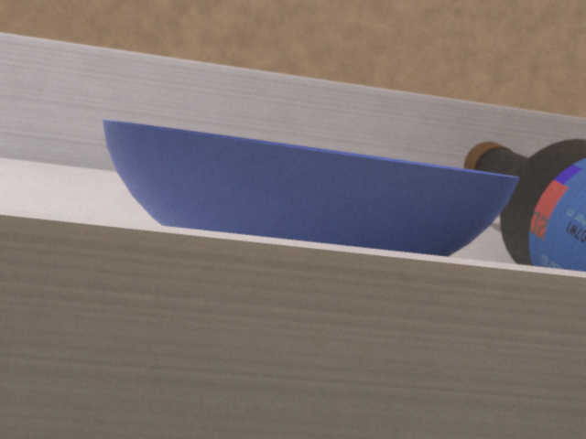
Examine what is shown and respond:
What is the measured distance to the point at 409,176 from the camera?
278 millimetres

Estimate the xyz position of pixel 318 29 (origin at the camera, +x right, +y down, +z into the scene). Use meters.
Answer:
(0.088, -0.662, 3.584)

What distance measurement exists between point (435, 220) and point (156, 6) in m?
3.46

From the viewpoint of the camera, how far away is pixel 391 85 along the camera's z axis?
3.60 meters

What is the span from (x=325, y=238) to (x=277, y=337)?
0.05 m

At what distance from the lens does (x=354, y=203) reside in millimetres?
279

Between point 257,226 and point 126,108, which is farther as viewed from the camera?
point 126,108

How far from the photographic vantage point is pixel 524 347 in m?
0.25

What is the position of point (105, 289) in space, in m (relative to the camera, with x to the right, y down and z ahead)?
(-0.042, 0.016, 0.228)

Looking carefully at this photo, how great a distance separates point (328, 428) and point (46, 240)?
81mm

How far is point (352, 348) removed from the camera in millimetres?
244

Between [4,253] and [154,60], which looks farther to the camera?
[154,60]

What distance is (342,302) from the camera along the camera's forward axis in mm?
240

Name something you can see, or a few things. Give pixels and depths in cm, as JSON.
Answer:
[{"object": "bowl", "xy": [303, 190], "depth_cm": 27.6}]

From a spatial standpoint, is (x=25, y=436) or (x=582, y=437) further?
(x=582, y=437)

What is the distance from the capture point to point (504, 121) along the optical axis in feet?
2.16

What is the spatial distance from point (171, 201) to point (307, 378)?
0.08m

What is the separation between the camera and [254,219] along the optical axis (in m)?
0.29
